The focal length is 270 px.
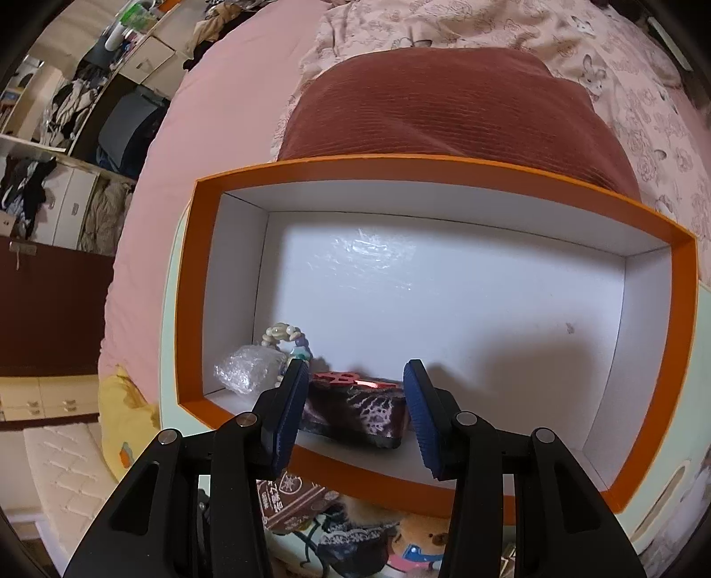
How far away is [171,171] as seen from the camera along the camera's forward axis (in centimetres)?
56.6

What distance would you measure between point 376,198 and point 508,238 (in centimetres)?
7.2

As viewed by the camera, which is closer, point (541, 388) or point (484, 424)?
point (484, 424)

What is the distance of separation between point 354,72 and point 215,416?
248 mm

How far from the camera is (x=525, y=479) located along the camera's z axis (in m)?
0.056

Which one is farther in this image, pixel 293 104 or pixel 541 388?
pixel 293 104

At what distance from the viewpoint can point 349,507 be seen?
115mm

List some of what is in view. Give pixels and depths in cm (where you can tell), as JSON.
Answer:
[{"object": "bead bracelet", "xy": [285, 336]}, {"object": "dark patterned pouch", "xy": [356, 411], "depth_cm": 11.9}, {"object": "crumpled clear wrapper", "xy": [247, 371]}]

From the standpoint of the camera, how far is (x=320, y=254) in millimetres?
162

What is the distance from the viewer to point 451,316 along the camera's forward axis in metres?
0.137

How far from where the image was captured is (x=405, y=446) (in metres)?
0.127

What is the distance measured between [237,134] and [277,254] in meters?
0.493

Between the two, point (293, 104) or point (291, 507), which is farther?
point (293, 104)

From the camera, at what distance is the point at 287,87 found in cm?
43.6

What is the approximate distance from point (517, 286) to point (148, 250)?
776mm

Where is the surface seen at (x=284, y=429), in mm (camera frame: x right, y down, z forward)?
(-22, 42, 78)

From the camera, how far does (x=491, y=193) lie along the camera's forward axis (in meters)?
0.090

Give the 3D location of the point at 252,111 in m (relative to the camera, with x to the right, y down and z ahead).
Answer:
(-0.223, -0.410, 0.468)
